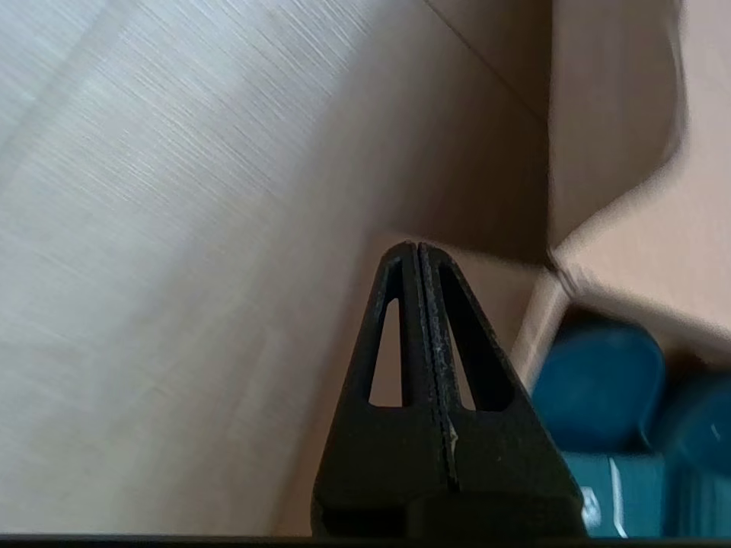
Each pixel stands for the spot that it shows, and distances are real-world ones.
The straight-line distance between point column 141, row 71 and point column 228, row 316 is ten centimetres.
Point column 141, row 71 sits seventeen centimetres from the camera.
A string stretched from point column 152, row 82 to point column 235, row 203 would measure five centimetres.
